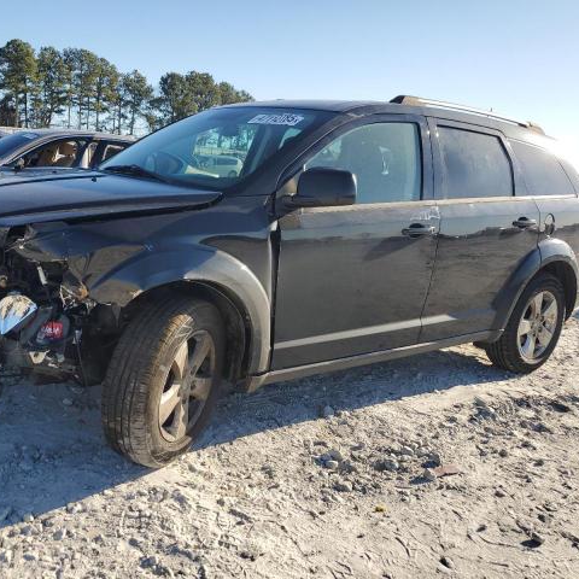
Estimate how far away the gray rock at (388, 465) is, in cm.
349.8
